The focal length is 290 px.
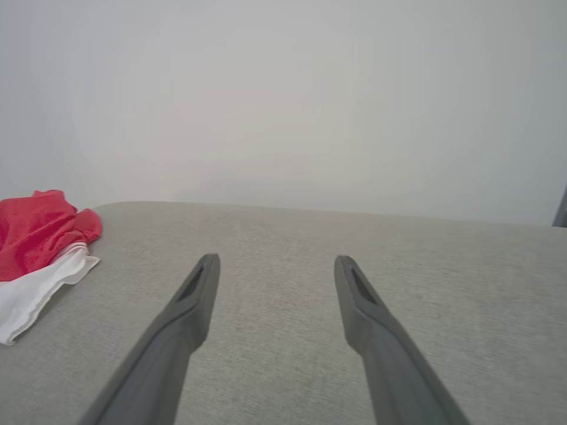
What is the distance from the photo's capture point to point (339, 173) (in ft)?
1.931

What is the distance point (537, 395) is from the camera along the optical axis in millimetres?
170

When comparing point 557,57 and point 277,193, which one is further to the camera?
point 277,193

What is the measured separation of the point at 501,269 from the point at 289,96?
424mm

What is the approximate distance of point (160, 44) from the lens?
21.62 inches

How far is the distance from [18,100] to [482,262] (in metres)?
1.040

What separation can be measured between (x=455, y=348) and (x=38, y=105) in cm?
97.5

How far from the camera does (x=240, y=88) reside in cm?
55.5

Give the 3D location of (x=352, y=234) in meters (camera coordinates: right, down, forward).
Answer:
(0.077, 0.025, 0.332)

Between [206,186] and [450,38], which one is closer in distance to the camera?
[450,38]

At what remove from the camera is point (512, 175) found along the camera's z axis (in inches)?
19.08

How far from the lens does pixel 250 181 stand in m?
0.653

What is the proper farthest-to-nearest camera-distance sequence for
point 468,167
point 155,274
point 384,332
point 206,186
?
point 206,186 → point 468,167 → point 155,274 → point 384,332

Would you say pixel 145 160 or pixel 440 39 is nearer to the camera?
pixel 440 39

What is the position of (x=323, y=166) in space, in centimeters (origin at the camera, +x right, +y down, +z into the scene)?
(8.0, -9.3, 59.2)

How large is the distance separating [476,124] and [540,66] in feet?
0.342

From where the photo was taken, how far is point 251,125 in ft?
1.927

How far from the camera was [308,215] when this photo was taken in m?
0.383

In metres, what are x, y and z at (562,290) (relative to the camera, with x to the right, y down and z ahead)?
(0.219, 0.061, 0.229)

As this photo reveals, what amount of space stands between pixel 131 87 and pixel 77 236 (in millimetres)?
389

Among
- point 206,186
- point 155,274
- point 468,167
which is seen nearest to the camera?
point 155,274

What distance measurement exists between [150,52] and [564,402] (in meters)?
0.727

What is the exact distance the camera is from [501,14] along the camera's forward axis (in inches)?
15.11
